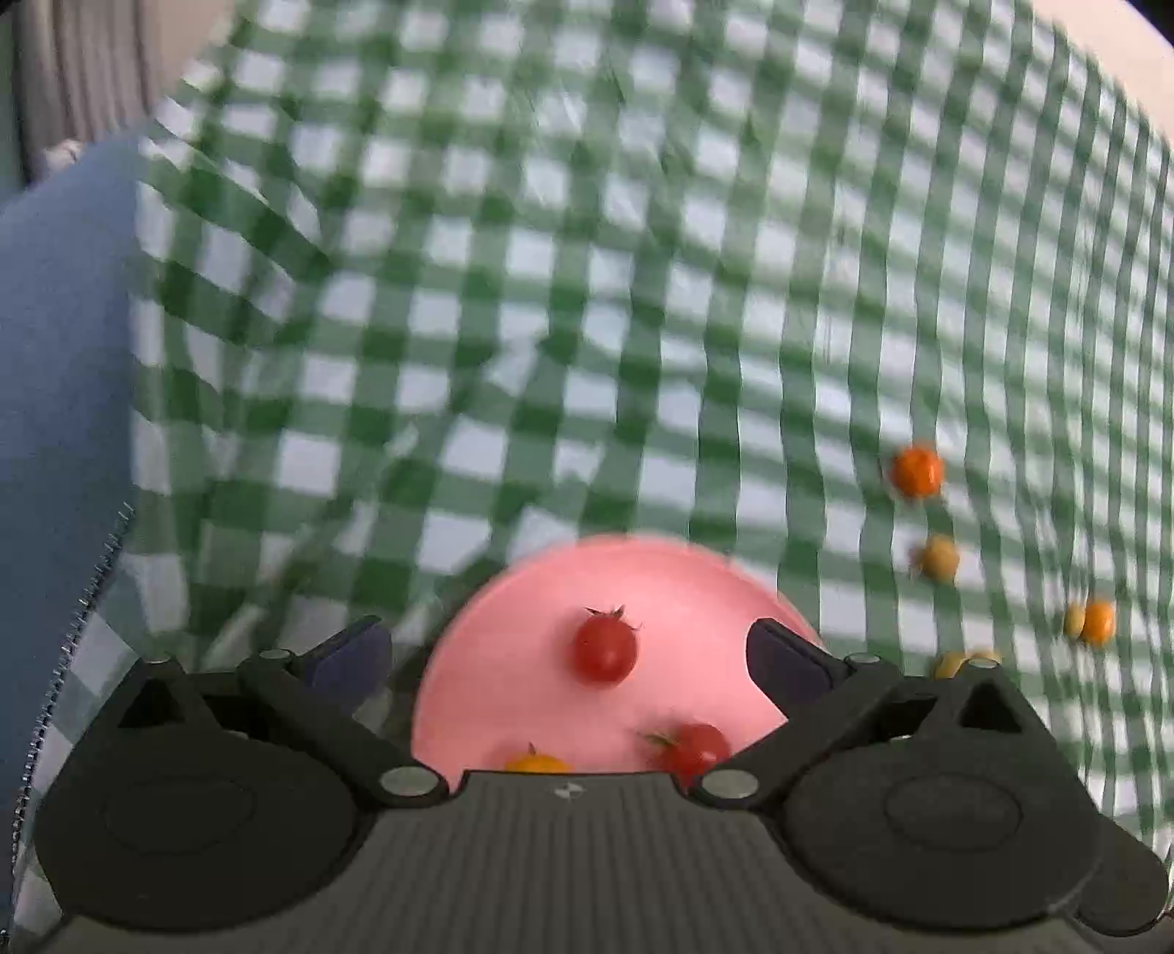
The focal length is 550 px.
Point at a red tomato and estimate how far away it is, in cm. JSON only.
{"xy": [605, 647], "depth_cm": 22.3}
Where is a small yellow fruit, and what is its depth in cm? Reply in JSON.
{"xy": [939, 558], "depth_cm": 29.8}
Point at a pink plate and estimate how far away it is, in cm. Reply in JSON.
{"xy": [499, 690], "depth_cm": 22.2}
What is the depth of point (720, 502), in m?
0.310
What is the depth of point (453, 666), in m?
0.214
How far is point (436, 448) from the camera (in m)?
0.289
